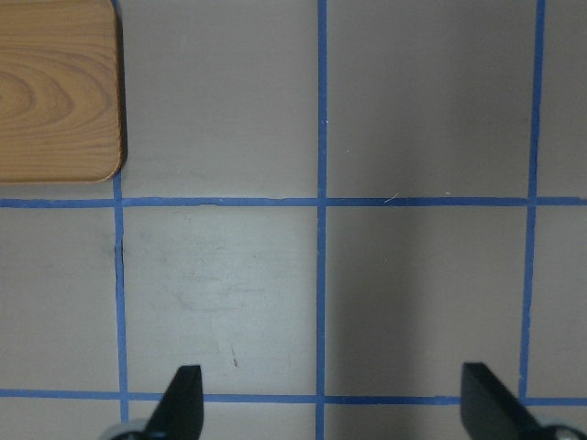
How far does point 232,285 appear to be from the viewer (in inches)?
20.07

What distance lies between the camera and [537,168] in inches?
19.22

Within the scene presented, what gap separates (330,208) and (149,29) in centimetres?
29.5

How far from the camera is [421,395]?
51.2 cm

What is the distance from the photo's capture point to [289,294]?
508 mm

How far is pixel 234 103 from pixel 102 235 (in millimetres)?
224

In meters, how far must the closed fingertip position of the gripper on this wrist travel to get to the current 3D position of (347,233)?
0.346

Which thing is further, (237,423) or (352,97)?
(237,423)

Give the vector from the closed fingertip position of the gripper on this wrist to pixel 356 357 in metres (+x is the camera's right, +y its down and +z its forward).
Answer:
(0.059, 0.109, 0.351)

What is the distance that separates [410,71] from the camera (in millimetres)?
485

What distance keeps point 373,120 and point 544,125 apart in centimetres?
19.5

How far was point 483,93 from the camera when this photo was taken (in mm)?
484

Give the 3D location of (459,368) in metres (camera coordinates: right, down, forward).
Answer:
(0.195, 0.179, 0.508)

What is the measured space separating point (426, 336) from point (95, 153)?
1.474 feet

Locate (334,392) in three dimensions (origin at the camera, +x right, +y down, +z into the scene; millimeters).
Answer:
(45, 211, 516)

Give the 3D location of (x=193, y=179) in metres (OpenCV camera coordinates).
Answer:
(-0.122, -0.047, 0.502)

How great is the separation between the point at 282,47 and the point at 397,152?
180 mm

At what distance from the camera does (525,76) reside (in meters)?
0.481

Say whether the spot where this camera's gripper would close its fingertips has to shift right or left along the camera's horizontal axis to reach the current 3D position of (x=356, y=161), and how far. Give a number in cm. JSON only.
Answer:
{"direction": "right", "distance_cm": 5.7}

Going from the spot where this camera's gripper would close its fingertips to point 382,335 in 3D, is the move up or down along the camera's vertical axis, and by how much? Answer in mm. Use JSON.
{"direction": "down", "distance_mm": 82}

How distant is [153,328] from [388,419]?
30.7cm

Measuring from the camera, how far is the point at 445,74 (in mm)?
484

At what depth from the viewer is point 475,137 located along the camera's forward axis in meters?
0.488
